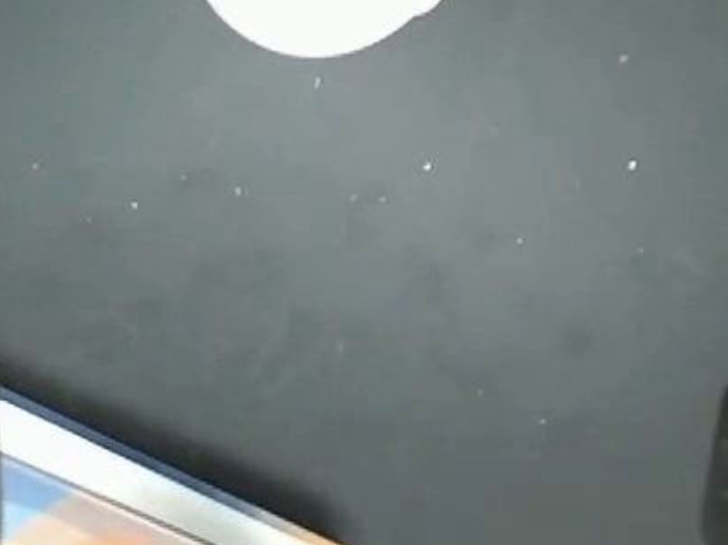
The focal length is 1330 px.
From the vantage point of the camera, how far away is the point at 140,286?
15.04 inches

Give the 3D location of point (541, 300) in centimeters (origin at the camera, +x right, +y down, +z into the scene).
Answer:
(5.0, 0.8, 40.7)

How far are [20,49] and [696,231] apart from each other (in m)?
0.20

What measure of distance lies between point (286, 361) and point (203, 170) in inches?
2.59

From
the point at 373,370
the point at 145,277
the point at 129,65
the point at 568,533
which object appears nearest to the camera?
the point at 129,65

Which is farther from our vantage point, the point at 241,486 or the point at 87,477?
the point at 241,486

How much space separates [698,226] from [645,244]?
0.050ft

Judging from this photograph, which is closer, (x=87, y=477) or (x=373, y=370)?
(x=87, y=477)

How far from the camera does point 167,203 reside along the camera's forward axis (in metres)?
0.37

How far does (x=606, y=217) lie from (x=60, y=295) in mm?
159

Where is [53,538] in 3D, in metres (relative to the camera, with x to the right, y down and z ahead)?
(-0.086, 0.074, 0.360)

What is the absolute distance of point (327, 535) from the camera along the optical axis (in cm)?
42.4

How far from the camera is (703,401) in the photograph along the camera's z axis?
0.43m

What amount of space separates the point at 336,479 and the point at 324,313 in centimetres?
5.7

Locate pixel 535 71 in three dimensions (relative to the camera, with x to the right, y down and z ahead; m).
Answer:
(0.045, -0.055, 0.380)

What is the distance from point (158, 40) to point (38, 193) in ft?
0.18

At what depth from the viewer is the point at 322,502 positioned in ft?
1.38

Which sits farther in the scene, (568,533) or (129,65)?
(568,533)

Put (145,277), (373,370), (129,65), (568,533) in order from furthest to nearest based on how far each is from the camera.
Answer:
(568,533)
(373,370)
(145,277)
(129,65)

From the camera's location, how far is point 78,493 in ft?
1.16

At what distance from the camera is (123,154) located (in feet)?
1.20

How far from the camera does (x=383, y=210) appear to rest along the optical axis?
0.39m

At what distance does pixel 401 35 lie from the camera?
14.51 inches
